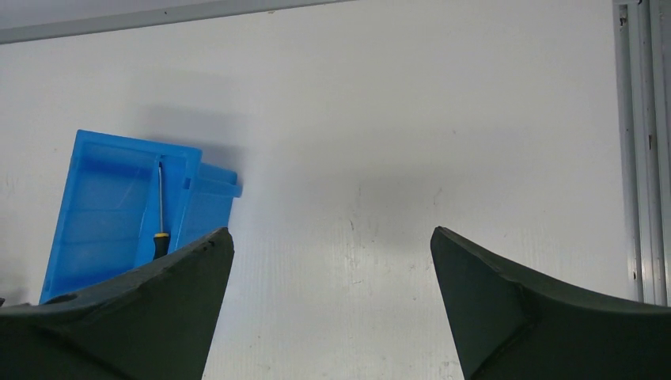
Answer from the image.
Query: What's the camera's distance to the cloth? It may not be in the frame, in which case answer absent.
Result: absent
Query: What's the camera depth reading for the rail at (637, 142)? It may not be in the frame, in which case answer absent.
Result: I'd estimate 36.8 centimetres.
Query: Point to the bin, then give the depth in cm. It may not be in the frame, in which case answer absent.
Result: (99, 209), 40.2 centimetres
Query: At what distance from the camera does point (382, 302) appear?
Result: Its depth is about 39.9 centimetres.
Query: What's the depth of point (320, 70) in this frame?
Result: That's 43.6 centimetres.
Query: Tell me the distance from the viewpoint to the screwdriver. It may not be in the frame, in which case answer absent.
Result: I'd estimate 46.2 centimetres.
